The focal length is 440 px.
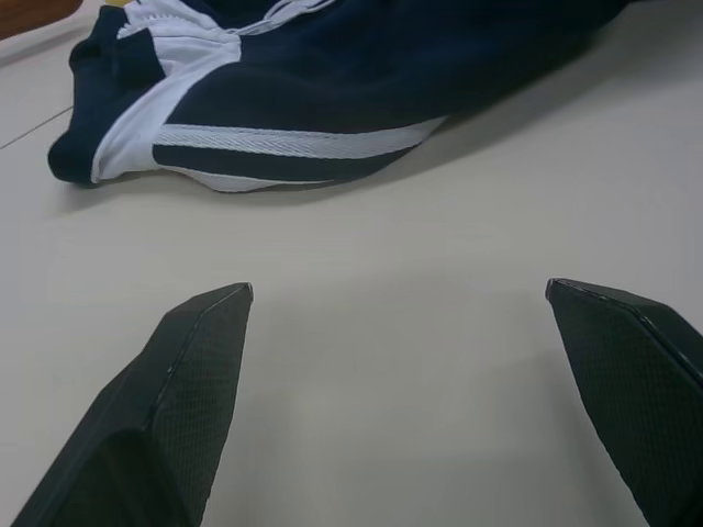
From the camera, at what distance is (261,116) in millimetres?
167

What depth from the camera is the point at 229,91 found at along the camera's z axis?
168 millimetres

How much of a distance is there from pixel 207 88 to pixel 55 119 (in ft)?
0.536

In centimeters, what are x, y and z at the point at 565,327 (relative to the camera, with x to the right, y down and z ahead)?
(4.6, 1.4, 9.3)

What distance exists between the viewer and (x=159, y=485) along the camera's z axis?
0.197ft

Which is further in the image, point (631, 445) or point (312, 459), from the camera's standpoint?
point (312, 459)

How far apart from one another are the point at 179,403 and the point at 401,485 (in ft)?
0.182

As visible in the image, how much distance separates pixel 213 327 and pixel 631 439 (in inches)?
2.96

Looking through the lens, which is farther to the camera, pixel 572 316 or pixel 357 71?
pixel 357 71

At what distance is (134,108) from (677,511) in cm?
22.3

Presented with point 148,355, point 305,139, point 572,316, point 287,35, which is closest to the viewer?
point 148,355

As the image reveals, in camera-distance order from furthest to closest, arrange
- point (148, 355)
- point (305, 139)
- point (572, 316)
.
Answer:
point (305, 139)
point (572, 316)
point (148, 355)

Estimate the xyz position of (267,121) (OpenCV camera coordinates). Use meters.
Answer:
(-0.032, -0.056, 0.167)

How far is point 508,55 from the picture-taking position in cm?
16.6

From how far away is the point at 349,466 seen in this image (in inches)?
3.86

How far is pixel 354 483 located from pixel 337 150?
11.9 cm

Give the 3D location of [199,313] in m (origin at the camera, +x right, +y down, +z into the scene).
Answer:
(-0.027, 0.008, 0.076)

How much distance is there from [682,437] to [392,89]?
0.141m

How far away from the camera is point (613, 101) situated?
17.2 cm

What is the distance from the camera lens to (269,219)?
6.79 inches

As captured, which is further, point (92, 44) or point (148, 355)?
point (92, 44)

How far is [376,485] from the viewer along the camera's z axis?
96mm

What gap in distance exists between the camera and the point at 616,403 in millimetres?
76
